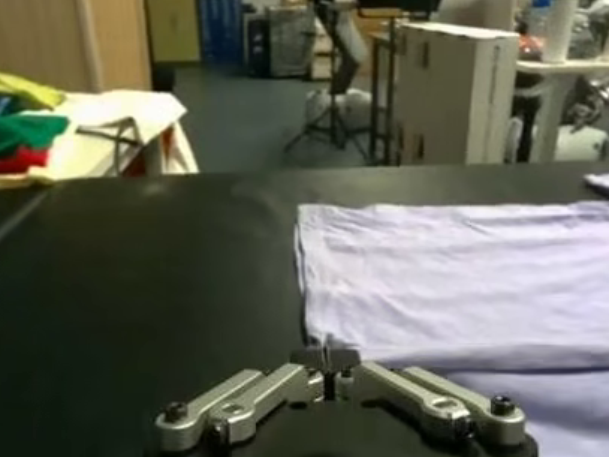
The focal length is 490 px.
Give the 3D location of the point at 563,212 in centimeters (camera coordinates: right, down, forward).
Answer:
(25.0, -1.6, 47.2)

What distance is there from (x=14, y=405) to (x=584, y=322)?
0.35m

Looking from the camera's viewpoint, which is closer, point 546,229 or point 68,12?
point 546,229

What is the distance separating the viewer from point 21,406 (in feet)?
0.88

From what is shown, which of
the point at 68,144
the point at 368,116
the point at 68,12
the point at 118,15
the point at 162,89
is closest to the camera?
the point at 68,144

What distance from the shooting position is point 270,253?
1.369 feet

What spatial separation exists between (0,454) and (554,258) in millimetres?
398

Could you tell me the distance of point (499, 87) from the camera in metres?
1.27

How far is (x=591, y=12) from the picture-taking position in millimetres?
2470

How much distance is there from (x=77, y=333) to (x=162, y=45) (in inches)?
316.43

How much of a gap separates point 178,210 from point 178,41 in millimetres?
7780

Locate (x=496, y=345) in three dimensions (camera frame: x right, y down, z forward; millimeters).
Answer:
(118, 72, 300)

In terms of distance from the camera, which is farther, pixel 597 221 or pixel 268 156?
pixel 268 156

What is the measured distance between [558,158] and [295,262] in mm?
2748

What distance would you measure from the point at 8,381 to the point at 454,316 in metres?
0.28

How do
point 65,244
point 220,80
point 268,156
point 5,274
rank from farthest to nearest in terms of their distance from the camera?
point 220,80, point 268,156, point 65,244, point 5,274

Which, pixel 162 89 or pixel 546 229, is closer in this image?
pixel 546 229

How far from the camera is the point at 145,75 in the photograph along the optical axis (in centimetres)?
243.5

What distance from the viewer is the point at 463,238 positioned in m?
0.43

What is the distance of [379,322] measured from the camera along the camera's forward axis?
324 mm

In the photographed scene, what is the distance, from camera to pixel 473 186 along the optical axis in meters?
0.54

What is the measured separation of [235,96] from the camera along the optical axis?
16.721ft

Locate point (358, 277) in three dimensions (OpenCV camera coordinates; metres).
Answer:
(0.041, 0.038, 0.375)
